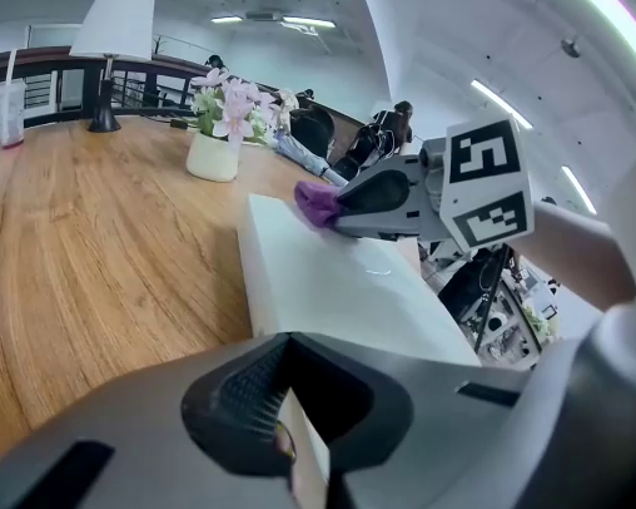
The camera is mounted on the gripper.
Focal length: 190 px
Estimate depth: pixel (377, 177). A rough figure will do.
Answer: ~21 centimetres
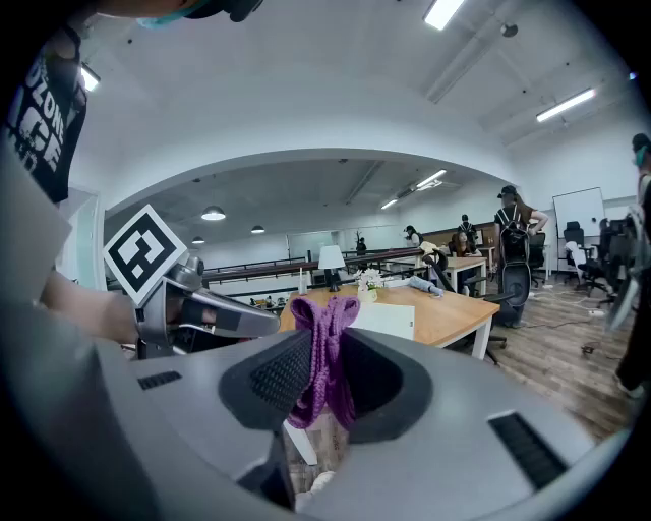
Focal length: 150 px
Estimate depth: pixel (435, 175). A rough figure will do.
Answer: ~354 centimetres
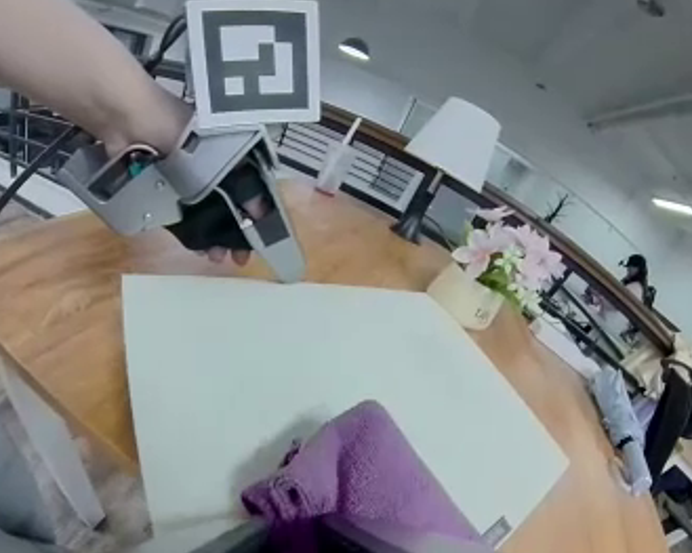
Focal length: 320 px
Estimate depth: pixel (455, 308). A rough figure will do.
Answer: ~52 centimetres
